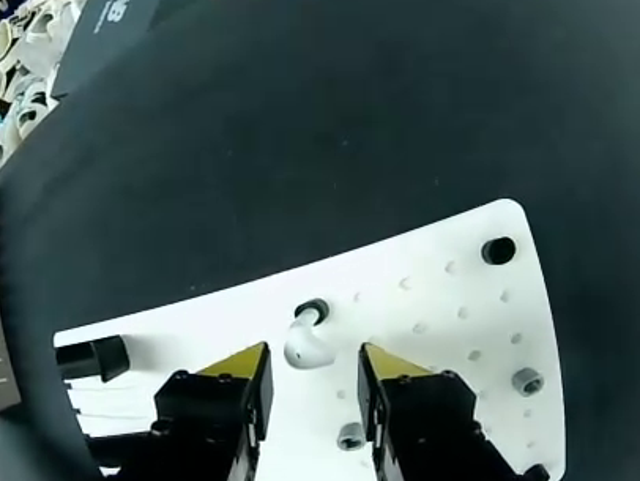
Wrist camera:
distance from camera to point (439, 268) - 130 millimeters
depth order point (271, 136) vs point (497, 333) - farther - point (271, 136)
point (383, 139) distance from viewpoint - 146 millimeters
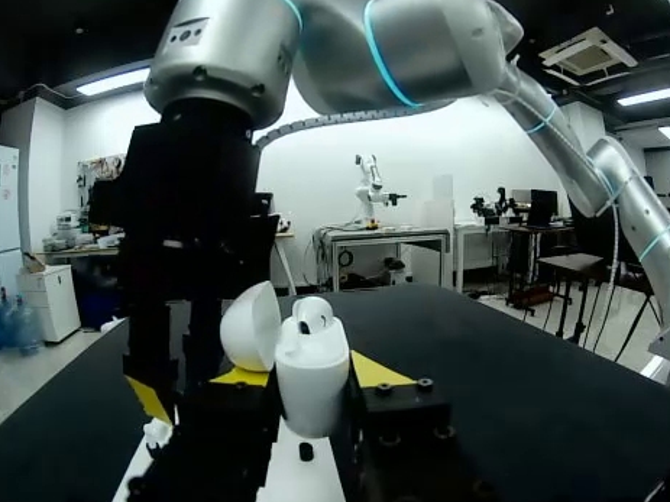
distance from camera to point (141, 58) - 2416 millimeters
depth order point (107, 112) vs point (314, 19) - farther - point (107, 112)
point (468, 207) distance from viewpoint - 3342 millimeters
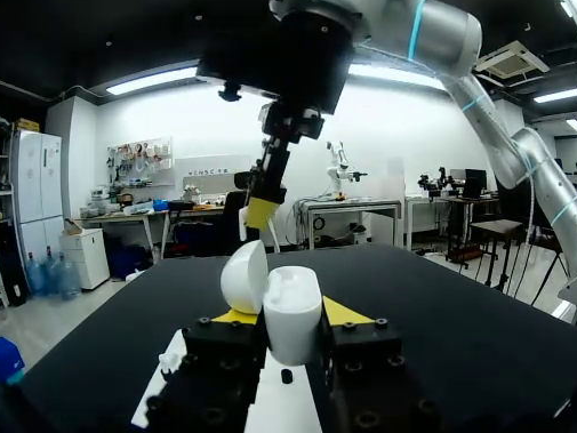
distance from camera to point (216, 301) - 384 millimeters
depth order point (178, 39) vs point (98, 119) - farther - point (98, 119)
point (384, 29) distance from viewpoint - 143 millimeters
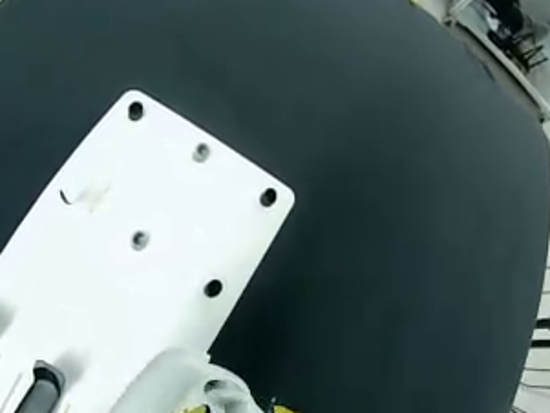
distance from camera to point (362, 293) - 309 millimeters
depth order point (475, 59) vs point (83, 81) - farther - point (475, 59)
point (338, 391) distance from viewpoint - 277 millimeters
